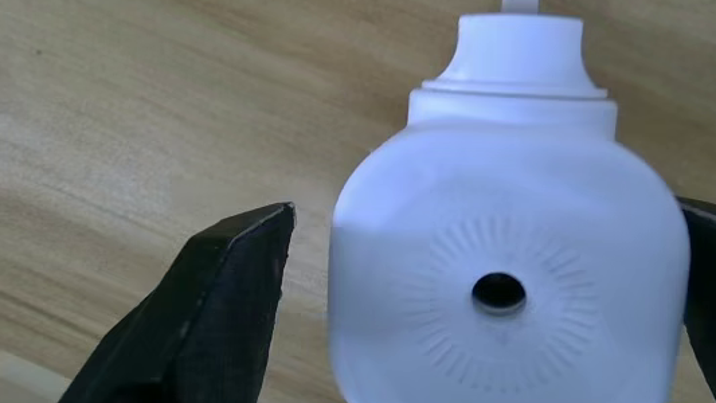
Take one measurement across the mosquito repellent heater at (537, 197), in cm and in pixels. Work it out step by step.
Real size: about 5.1 cm
Edge pixels: (351, 176), (681, 214)
Size in the image = sqrt((681 - 351)^2 + (214 - 176)^2) = 332 px
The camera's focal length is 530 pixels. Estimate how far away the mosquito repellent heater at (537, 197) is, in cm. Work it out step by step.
Distance = focal length * real size / size in the image = 530 * 5.1 / 332 = 8.1 cm
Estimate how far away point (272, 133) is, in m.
0.126
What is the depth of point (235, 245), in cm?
7.5
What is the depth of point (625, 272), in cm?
7.8
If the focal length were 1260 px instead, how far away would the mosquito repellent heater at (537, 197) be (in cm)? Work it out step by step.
Distance = focal length * real size / size in the image = 1260 * 5.1 / 332 = 19.4 cm
